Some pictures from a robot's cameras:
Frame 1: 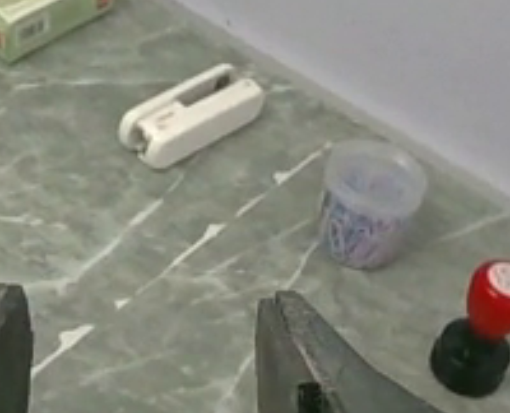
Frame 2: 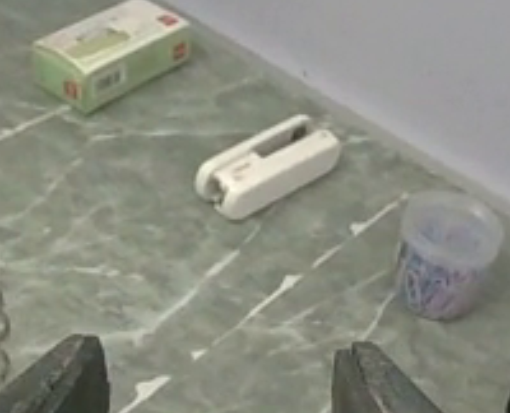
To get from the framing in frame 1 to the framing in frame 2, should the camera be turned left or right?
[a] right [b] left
[b] left

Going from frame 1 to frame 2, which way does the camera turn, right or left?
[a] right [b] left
[b] left

